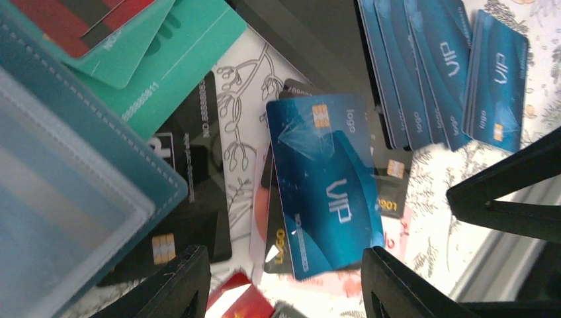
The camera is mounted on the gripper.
If a vertical line through the gripper splits the frame and I delete the piece lacking the sleeved VIP card at (497, 89), is it the right or left piece that gets deleted? Left
Once the picture is given a quarter turn to the left, is the blue VIP card at (318, 125) positioned higher or lower than the sleeved VIP card at (497, 89)? Lower
If this photo were printed across a two-page spread, which page would the card holder at (90, 188) be on, right or left? Left
Swinging the camera right or left would put the card holder at (90, 188) closer to the centre of view. Which is it? Left
